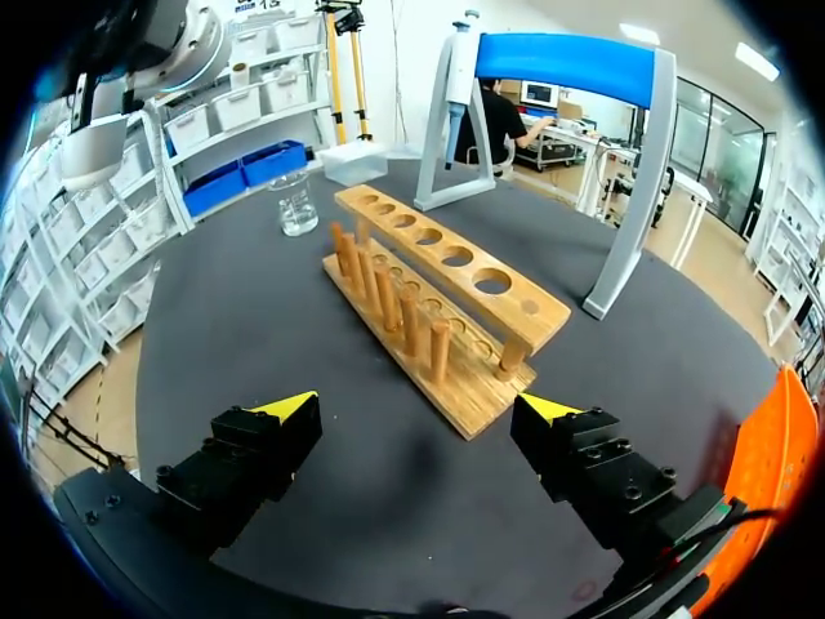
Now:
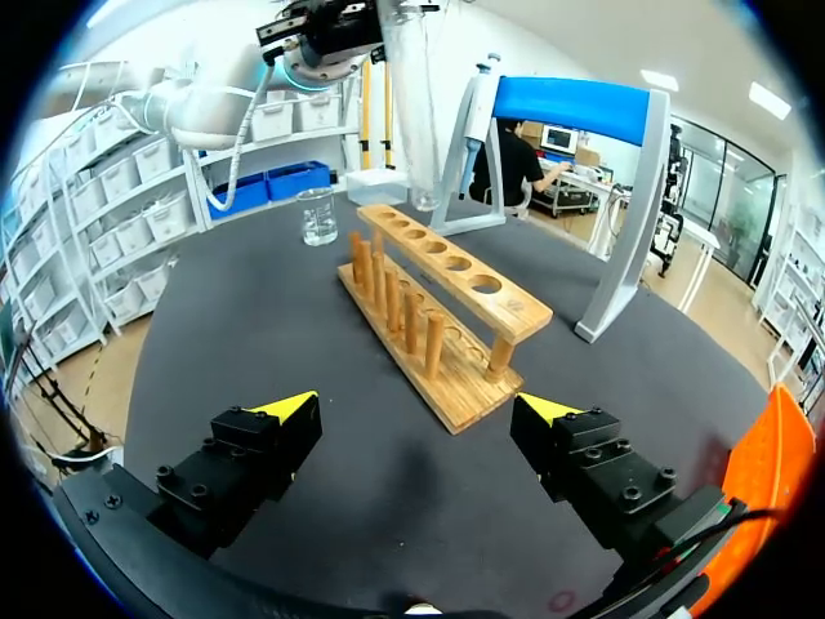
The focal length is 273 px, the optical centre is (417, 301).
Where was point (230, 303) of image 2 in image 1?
[215, 315]
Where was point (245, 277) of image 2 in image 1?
[227, 283]
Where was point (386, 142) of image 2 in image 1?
[360, 112]
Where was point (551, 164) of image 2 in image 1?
[533, 119]
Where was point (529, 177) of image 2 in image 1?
[511, 134]
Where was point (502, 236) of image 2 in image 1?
[495, 206]
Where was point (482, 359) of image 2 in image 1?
[491, 353]
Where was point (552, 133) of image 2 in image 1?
[531, 88]
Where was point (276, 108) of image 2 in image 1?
[242, 94]
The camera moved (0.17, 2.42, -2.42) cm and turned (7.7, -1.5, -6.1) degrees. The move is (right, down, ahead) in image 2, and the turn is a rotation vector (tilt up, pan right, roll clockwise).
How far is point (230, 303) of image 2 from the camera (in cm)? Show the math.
Same point in image 1: (215, 315)
Lens distortion: too large to triangulate
Estimated depth ≈ 29.0 cm
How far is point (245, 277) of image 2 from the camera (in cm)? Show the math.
Same point in image 1: (227, 283)
Lens distortion: too large to triangulate
Estimated depth ≈ 34.0 cm
